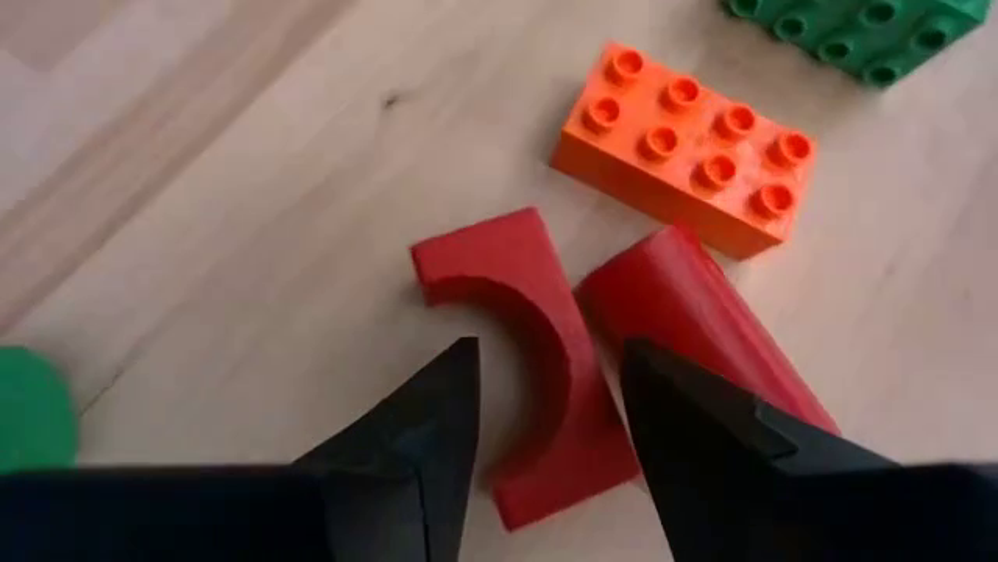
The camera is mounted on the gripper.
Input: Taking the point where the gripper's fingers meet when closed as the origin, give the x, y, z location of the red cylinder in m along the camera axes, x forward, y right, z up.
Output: 0.002, 0.035, 0.010
